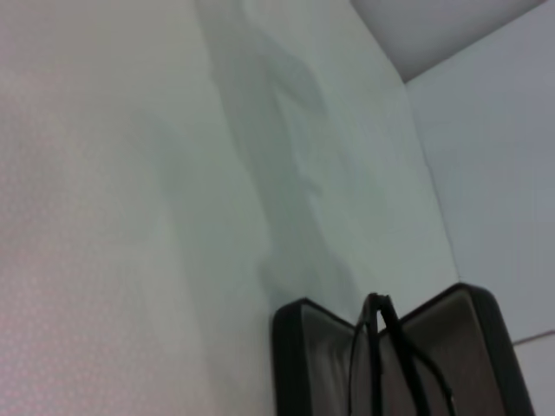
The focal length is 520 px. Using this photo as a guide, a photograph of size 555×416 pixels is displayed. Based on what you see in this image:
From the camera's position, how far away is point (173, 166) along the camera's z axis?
0.230 m

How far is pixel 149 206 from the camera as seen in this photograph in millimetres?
207

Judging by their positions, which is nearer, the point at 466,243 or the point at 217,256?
the point at 217,256

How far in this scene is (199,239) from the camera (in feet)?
0.740

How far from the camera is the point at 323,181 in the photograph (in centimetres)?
37.8

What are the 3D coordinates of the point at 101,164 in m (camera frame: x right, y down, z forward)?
(-0.068, -0.017, 0.196)

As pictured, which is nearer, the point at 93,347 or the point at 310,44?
the point at 93,347

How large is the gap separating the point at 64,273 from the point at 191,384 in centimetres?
6.2

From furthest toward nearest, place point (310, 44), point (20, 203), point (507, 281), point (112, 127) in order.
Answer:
point (507, 281) → point (310, 44) → point (112, 127) → point (20, 203)

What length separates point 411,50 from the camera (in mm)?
707

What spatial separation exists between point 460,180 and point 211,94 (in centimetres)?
48.9

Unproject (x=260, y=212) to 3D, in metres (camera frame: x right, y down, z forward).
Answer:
(-0.012, 0.002, 0.281)

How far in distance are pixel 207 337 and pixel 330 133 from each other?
0.843 ft

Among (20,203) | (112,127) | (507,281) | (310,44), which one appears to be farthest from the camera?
(507,281)

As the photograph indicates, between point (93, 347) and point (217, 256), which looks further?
point (217, 256)

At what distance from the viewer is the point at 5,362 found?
14.1cm

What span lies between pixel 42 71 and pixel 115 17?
0.056 m

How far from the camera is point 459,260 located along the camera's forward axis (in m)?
0.666

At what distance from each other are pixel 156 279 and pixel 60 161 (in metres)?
0.054

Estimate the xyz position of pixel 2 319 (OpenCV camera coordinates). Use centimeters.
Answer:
(-7.6, 3.0, 14.3)

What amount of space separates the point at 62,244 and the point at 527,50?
2.179 feet

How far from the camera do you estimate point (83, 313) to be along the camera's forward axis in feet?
0.542

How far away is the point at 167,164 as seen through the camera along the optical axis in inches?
8.96
